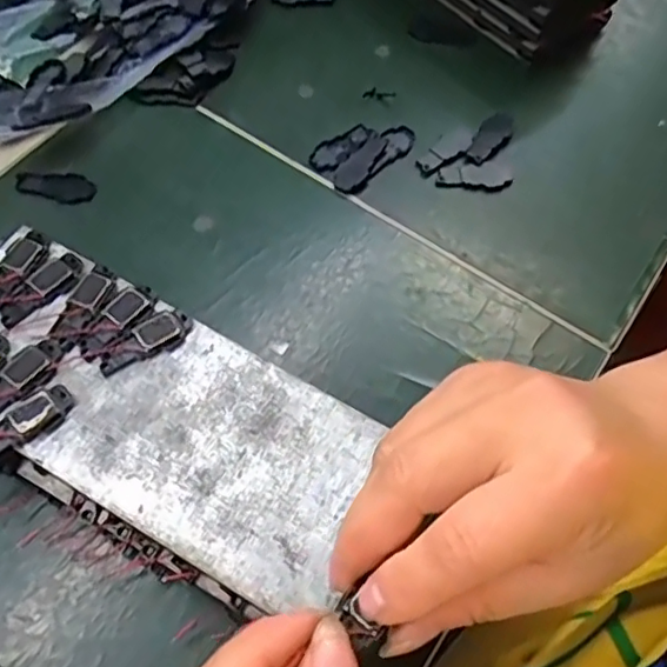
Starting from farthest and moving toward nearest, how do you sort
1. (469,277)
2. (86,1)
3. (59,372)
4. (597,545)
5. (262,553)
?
1. (86,1)
2. (469,277)
3. (59,372)
4. (262,553)
5. (597,545)

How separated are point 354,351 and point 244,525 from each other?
0.321ft

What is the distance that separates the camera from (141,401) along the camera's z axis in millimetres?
264

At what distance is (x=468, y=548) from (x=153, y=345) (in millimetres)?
151

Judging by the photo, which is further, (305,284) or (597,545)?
(305,284)

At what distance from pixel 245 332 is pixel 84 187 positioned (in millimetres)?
118

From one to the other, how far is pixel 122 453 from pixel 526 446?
0.149 metres

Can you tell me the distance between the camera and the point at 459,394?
209mm

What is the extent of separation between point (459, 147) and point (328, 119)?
7.3 cm

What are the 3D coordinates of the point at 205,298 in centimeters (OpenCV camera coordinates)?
(-6.0, -1.6, 31.9)

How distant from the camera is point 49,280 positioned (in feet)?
0.928

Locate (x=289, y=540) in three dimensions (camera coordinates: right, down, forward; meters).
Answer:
(-0.015, 0.073, 0.241)

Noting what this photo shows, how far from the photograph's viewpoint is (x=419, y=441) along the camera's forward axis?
0.202 meters

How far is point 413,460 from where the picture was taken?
0.646ft

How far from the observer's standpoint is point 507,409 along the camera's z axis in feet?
0.632

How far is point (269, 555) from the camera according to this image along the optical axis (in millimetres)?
239

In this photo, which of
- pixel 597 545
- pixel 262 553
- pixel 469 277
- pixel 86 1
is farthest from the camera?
pixel 86 1

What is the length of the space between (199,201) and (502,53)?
20.3cm

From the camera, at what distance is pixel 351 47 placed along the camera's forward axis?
0.408 m

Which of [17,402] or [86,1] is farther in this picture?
[86,1]

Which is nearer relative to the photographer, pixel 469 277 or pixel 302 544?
pixel 302 544

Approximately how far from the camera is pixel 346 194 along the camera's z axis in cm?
35.0

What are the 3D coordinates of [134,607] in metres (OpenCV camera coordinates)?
(-0.074, 0.102, 0.254)
